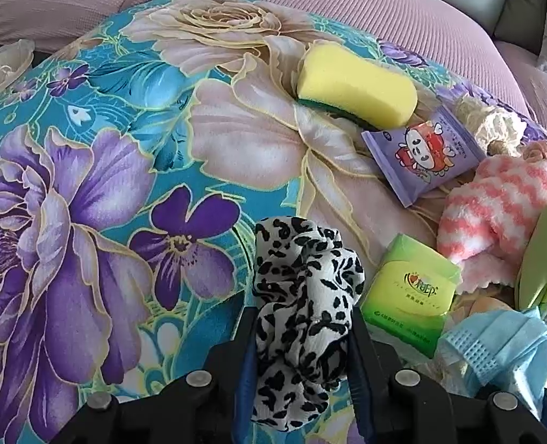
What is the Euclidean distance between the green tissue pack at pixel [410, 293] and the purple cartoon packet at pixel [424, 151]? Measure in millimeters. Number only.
115

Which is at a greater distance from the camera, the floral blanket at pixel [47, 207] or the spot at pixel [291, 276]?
floral blanket at pixel [47, 207]

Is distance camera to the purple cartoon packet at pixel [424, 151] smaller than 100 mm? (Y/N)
N

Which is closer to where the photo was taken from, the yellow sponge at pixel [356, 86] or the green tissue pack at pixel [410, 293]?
green tissue pack

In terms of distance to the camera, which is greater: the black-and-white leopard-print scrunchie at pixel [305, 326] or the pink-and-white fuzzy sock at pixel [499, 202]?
pink-and-white fuzzy sock

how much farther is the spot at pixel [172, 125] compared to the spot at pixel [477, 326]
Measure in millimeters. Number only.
104

